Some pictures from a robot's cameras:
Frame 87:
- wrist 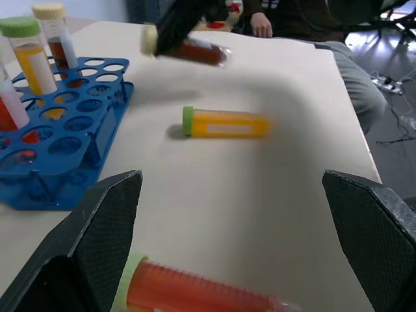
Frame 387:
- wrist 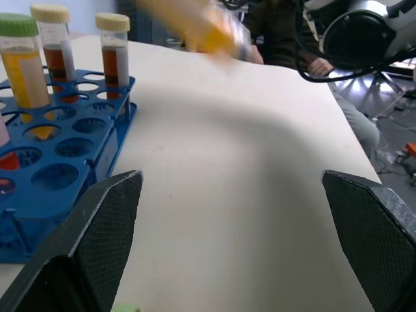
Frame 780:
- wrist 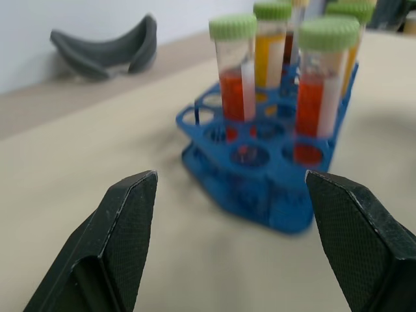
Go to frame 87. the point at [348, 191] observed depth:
3 in
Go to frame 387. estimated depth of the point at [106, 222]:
3 in
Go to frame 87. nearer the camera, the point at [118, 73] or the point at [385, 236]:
the point at [385, 236]
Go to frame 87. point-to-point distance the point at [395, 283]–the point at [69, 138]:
8 in
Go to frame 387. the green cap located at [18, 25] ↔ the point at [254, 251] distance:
10 in
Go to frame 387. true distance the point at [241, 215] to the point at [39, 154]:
7 in
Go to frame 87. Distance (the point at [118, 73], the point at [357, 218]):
11 in
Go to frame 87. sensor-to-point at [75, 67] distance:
11 in
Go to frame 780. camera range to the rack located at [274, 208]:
7 in
